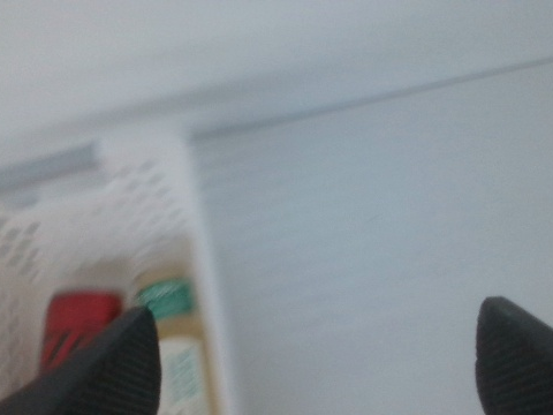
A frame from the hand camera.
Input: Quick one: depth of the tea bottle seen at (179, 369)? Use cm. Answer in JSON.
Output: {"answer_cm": 34.7}
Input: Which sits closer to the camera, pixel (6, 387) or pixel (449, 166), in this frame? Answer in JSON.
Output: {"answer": "pixel (6, 387)"}
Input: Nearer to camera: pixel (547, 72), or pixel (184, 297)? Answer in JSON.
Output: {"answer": "pixel (184, 297)"}
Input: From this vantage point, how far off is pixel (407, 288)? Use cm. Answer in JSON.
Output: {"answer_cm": 41.8}
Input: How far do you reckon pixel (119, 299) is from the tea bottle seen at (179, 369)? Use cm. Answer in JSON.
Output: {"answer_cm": 9.6}
